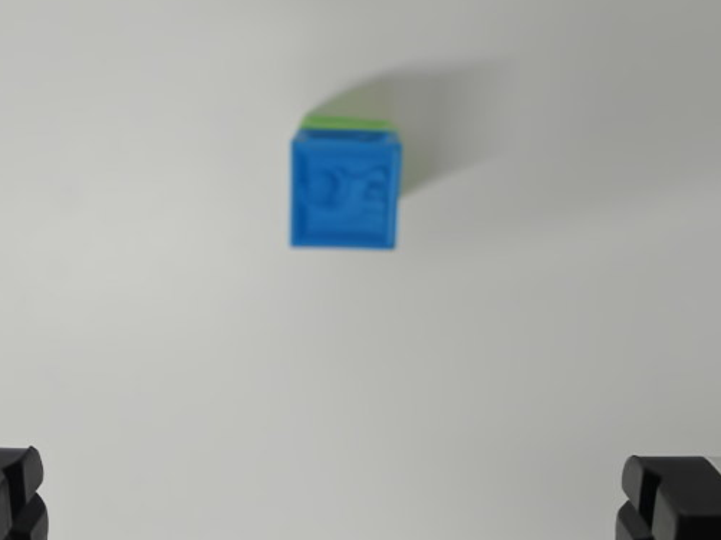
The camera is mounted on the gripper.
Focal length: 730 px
The actual distance between point (x=522, y=39) and point (x=720, y=17) is close to 11.5 centimetres.
As far as I can tell, point (x=9, y=241) is 46.6 centimetres from the camera.
Point (x=720, y=17) appears at a camera distance of 43.4 centimetres.
